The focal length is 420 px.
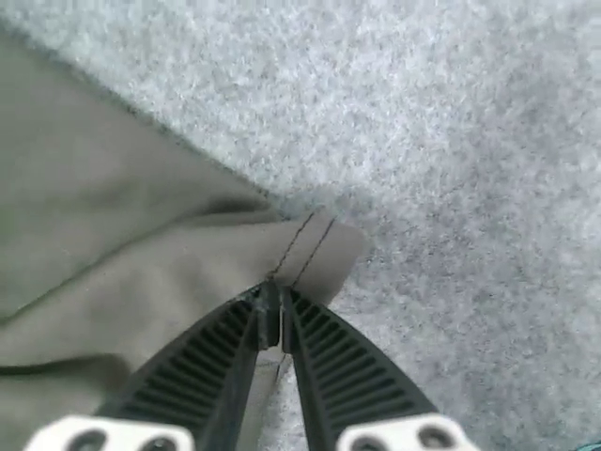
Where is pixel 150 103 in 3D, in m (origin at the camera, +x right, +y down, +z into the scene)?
(-0.057, -0.044, 0.151)

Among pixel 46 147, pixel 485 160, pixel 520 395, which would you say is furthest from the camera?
pixel 520 395

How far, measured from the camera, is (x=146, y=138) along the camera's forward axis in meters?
0.15

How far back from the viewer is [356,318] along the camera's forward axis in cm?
17.5

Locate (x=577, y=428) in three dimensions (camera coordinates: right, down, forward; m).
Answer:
(0.127, 0.096, 0.199)

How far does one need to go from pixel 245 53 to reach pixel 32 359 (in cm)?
13.4

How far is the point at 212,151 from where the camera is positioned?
156 mm

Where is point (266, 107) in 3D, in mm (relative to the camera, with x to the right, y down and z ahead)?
(-16, -44, 156)

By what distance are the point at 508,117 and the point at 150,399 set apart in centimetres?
16.0

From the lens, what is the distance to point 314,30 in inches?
6.08

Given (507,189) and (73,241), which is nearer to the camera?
(73,241)

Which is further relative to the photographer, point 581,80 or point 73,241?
point 581,80

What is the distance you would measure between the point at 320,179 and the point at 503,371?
0.12 m

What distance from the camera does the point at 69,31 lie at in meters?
0.14

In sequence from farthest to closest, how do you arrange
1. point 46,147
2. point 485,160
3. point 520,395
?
point 520,395, point 485,160, point 46,147

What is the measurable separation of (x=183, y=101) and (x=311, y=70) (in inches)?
1.88

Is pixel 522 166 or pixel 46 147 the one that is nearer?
pixel 46 147

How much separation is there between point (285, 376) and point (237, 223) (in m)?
0.07

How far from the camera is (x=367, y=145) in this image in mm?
164

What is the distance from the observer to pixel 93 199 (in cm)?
14.6

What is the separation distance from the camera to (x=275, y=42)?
0.15m

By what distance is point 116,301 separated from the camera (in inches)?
5.99

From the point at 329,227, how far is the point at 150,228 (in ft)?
0.21
